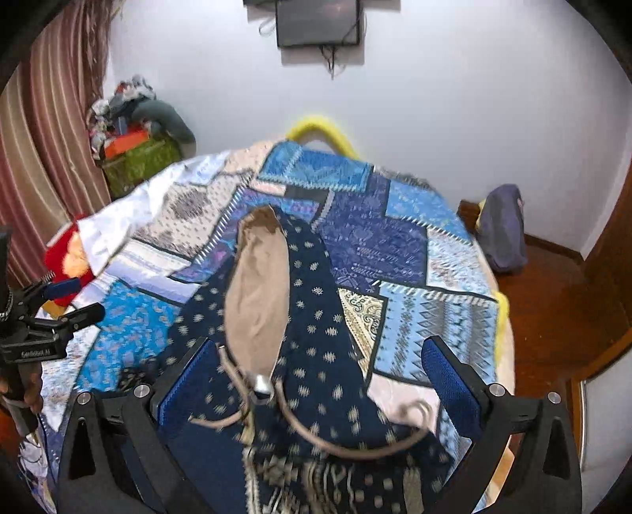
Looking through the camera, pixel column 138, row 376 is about 10.8 inches away.
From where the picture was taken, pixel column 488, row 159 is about 39.3 inches away.
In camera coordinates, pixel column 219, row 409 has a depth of 8.7 inches.
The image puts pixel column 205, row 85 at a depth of 41.6 inches.
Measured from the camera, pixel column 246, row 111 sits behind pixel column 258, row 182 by 25.1 inches.
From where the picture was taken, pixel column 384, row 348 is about 10.7 inches away.
